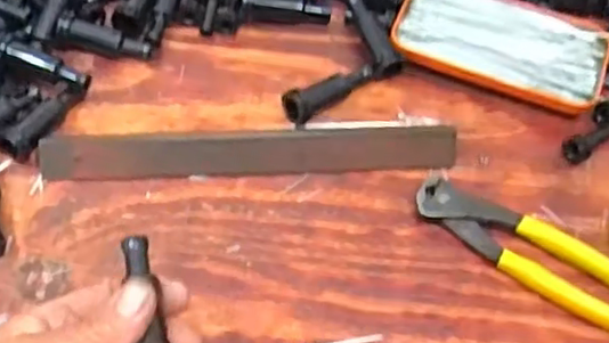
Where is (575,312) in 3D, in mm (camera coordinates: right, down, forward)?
(157, 83, 456)

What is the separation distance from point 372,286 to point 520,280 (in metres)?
0.090

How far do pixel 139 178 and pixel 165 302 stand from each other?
14.8cm

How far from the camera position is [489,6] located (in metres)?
0.566

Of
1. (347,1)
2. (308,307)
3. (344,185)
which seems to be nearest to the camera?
(308,307)

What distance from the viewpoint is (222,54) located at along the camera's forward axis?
54.1 cm

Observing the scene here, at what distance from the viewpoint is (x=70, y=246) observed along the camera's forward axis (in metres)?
0.454

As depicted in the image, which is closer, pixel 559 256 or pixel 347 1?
pixel 559 256

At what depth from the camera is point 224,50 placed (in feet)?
1.780

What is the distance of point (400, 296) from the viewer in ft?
1.495

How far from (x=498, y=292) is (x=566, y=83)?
164 millimetres

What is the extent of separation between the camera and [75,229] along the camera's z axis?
0.459 meters

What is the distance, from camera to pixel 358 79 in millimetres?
528

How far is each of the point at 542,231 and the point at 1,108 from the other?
350 millimetres

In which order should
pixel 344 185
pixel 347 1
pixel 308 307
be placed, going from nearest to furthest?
pixel 308 307, pixel 344 185, pixel 347 1

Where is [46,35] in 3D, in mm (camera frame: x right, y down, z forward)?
(-183, -96, 518)

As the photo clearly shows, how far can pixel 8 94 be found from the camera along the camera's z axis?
19.36 inches

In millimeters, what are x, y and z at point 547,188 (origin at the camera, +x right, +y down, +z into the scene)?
(157, 11, 502)

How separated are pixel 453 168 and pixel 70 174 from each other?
250 millimetres

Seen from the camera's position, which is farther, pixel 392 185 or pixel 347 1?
pixel 347 1

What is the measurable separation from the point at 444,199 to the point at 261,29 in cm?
19.3

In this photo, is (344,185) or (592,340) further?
(344,185)

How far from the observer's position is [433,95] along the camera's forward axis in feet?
1.758
